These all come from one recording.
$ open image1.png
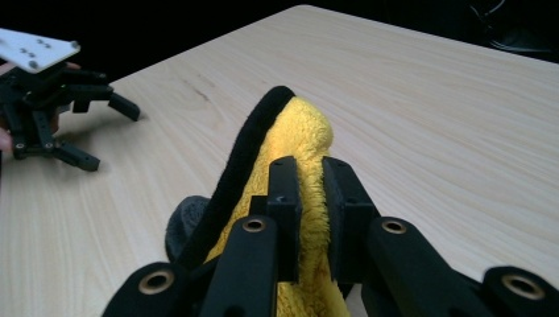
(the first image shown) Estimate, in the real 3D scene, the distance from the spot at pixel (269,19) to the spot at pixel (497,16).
about 1.669 meters

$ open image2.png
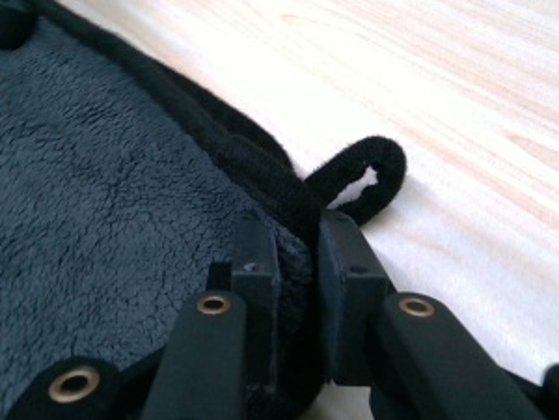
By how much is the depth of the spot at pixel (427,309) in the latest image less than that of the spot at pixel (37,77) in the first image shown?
0.231 meters

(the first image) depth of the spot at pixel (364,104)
about 0.339 meters

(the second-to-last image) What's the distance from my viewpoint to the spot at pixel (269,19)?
about 0.591 meters

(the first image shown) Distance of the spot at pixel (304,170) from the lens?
about 0.108 meters

